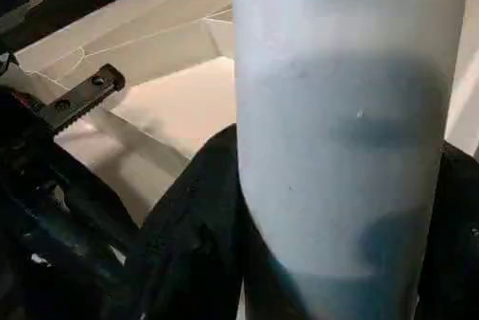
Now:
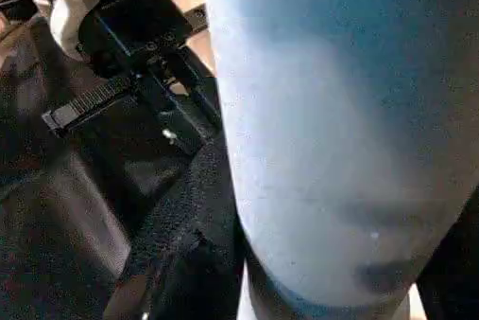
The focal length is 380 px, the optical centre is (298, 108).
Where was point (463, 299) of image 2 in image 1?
on the gripper
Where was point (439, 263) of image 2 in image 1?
on the gripper
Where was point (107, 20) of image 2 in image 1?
out of view
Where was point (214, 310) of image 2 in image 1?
on the gripper
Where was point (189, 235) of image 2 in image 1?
on the gripper
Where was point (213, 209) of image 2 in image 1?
on the gripper
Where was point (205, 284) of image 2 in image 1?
on the gripper
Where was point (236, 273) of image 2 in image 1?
on the gripper
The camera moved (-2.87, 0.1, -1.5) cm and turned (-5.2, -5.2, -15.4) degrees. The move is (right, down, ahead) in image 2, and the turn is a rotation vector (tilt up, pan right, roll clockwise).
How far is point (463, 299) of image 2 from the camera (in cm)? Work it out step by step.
Same point in image 1: it moves with the camera, so can't triangulate
Estimated depth ~ 6.8 cm
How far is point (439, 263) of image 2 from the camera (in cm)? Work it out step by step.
Same point in image 1: it moves with the camera, so can't triangulate
Estimated depth ~ 7.4 cm
